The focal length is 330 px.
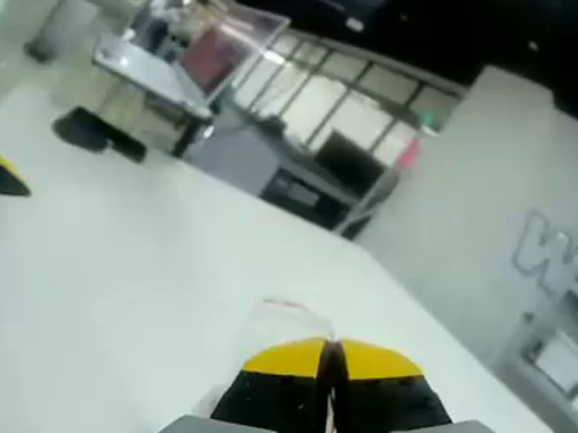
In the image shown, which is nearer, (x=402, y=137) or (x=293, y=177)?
(x=293, y=177)

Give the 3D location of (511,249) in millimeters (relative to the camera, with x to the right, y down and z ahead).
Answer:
(1712, 297, 2184)

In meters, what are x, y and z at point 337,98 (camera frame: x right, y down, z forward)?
(0.655, -1.611, 4.329)

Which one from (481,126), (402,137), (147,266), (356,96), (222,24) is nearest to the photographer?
(147,266)

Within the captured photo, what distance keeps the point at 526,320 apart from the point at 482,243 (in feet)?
2.430

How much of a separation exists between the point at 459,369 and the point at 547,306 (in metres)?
1.889

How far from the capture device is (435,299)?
250.1cm

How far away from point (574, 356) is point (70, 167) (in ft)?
9.119

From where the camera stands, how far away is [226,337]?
0.346 metres

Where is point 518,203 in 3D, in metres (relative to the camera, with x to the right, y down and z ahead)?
(1.839, -0.064, 2.231)

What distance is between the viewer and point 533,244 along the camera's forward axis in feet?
6.788

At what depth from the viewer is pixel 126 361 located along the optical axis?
233 mm

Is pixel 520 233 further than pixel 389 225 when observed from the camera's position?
No

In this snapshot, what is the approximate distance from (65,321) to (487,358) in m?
2.674

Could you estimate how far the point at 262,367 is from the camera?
0.303ft

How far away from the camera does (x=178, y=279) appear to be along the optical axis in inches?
14.95

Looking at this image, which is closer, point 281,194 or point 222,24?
point 222,24

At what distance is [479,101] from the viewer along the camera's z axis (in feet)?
8.824

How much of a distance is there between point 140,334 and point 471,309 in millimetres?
2601

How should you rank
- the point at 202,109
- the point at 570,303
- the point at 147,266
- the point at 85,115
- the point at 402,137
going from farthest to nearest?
1. the point at 402,137
2. the point at 570,303
3. the point at 202,109
4. the point at 85,115
5. the point at 147,266

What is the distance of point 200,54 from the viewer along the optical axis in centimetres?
73.9

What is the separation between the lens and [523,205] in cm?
220.2

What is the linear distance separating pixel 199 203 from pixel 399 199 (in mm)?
2670
